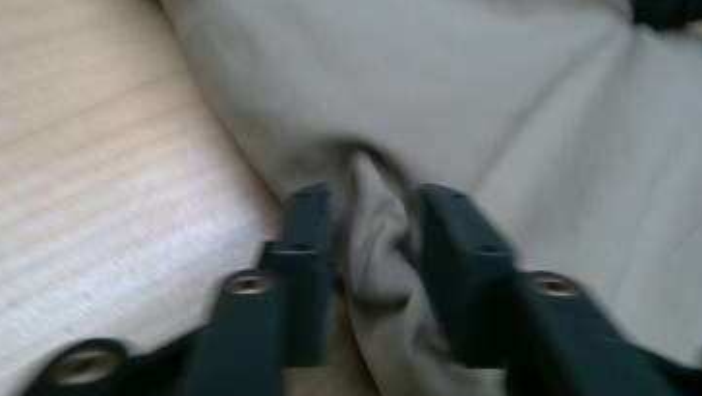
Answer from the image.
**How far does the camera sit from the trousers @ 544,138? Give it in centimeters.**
approximately 14.0 centimeters

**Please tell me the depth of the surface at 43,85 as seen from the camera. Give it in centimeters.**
approximately 12.7 centimeters

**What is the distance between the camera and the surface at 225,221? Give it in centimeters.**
approximately 12.1 centimeters

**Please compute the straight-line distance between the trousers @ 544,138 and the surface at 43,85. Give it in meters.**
approximately 0.161 meters

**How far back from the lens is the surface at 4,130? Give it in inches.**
approximately 4.6 inches

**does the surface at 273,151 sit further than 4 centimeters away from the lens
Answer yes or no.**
yes

